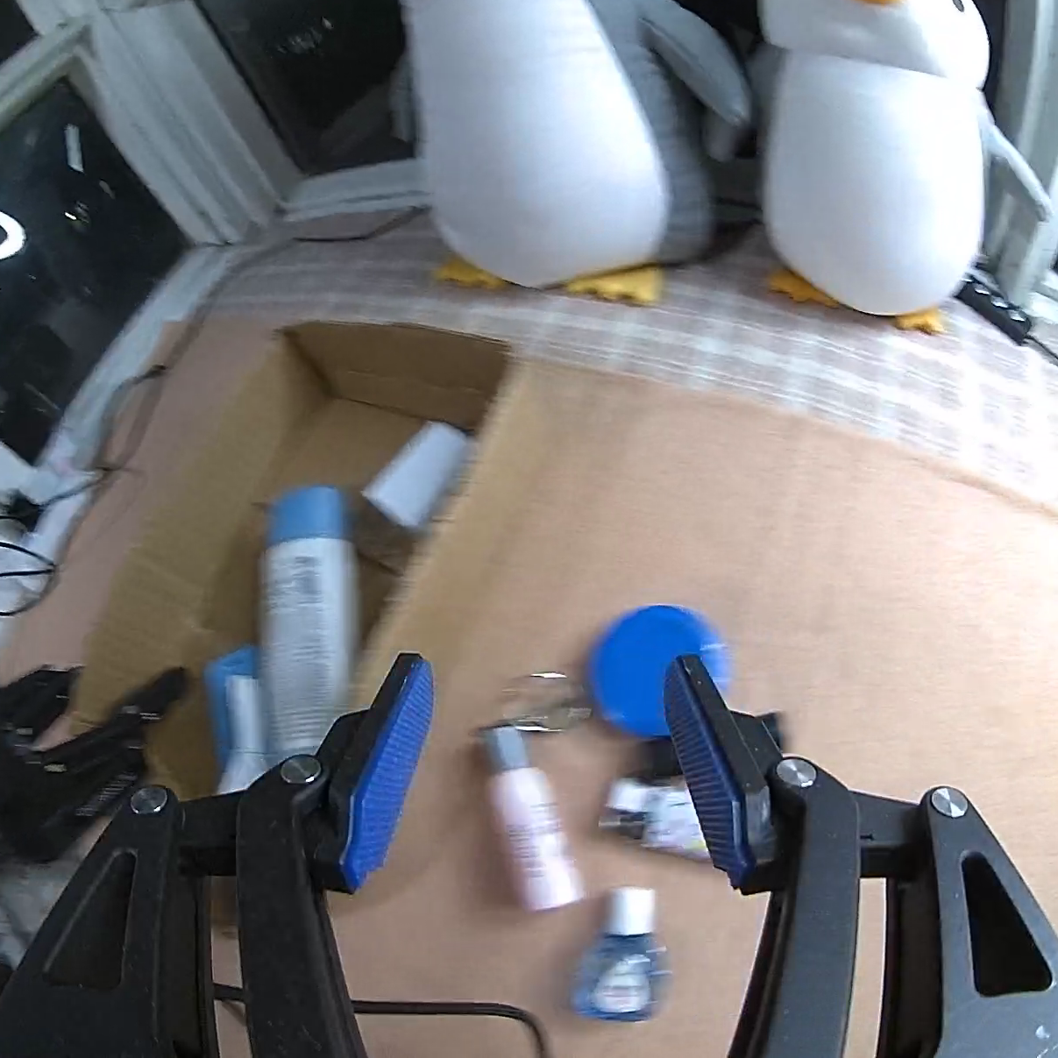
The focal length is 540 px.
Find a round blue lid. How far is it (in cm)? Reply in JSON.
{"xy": [629, 663], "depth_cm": 19.2}
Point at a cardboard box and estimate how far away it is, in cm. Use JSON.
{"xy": [332, 399], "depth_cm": 30.5}
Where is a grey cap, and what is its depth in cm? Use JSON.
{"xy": [507, 751], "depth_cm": 18.8}
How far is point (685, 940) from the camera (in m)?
0.152
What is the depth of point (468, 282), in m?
0.328
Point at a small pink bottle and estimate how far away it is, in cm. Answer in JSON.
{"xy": [546, 874], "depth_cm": 16.1}
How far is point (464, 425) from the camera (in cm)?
26.5
